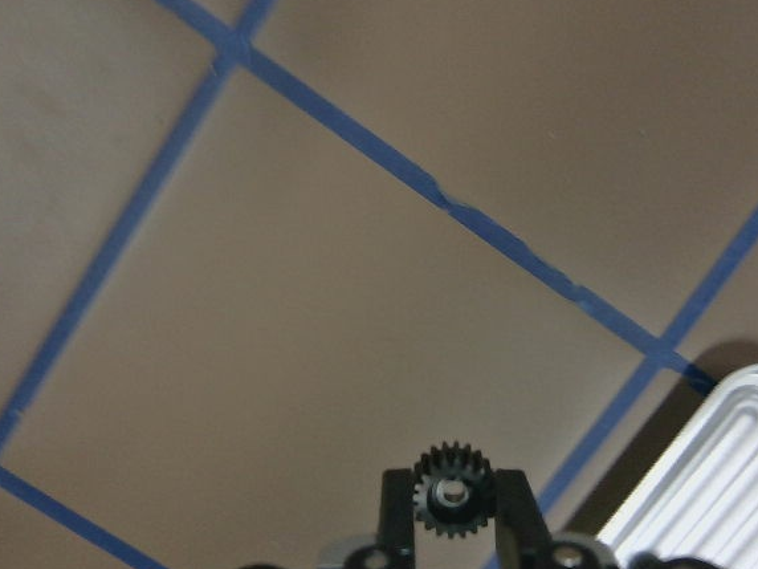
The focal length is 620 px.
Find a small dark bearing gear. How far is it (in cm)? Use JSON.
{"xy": [453, 479], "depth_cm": 15.2}
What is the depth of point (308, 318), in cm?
29.6
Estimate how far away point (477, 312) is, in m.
0.29
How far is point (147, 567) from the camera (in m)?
0.32
